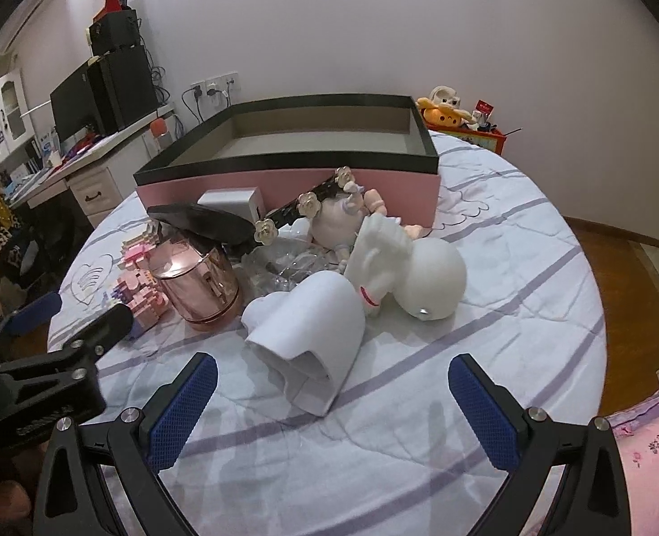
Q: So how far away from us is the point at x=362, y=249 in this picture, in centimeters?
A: Approx. 13.3 cm.
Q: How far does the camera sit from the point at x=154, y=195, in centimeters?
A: Approx. 23.1 cm.
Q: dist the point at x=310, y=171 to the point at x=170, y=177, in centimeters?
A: Approx. 13.4 cm.
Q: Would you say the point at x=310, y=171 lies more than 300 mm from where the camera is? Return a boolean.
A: False
